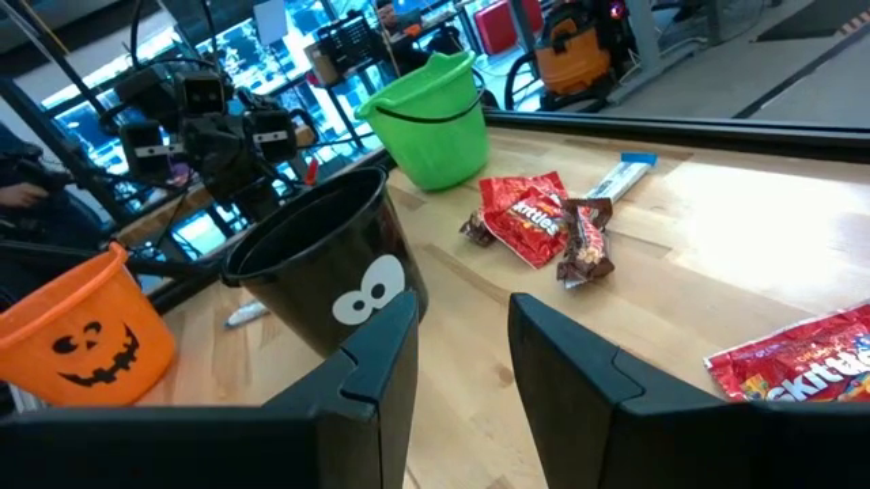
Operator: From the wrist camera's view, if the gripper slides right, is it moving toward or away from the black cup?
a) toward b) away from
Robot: b
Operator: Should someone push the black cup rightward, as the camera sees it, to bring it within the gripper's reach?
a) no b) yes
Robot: b
